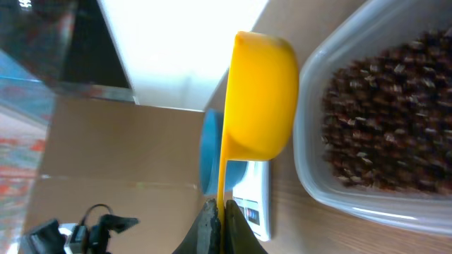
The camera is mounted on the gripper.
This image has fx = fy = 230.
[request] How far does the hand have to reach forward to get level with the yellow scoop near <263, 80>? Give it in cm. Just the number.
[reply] 2.4
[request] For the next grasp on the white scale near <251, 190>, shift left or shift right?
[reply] right
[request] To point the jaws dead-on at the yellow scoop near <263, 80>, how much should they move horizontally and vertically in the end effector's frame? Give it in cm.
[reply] right: 1.6, up: 4.9
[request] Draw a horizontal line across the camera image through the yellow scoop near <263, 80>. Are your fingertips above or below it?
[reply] below
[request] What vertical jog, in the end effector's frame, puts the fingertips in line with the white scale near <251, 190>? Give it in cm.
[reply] down: 20.4
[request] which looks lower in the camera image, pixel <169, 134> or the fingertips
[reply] the fingertips
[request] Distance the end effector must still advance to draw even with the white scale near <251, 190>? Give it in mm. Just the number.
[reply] 256
